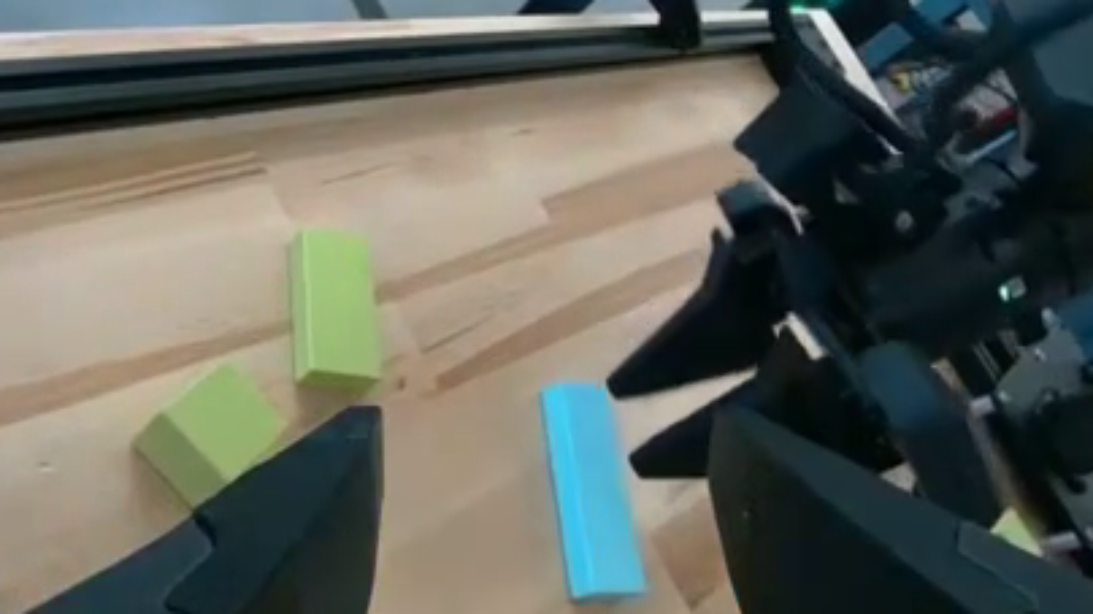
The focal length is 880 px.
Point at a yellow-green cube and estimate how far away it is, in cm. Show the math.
Position in the image: (209, 436)
Edges: (163, 475), (260, 393)
Apparent size = √((260 − 163)² + (475 − 393)²) = 127 px
Actual size ≈ 3.9 cm
Distance from the camera = focal length × actual size / apparent size = 880 × 3.9 / 127 = 27.0 cm
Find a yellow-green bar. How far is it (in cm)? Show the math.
Position in the image: (334, 315)
Edges: (294, 312), (375, 307)
Apparent size = √((375 − 294)² + (312 − 307)²) = 81 px
Actual size ≈ 3.1 cm
Distance from the camera = focal length × actual size / apparent size = 880 × 3.1 / 81 = 33.7 cm
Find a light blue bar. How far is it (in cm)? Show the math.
Position in the image: (599, 539)
Edges: (573, 384), (609, 595)
Apparent size = √((609 − 573)² + (595 − 384)²) = 214 px
Actual size ≈ 8.9 cm
Distance from the camera = focal length × actual size / apparent size = 880 × 8.9 / 214 = 36.6 cm
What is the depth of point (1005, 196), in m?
0.264
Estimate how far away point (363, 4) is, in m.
1.826
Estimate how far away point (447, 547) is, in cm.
32.7
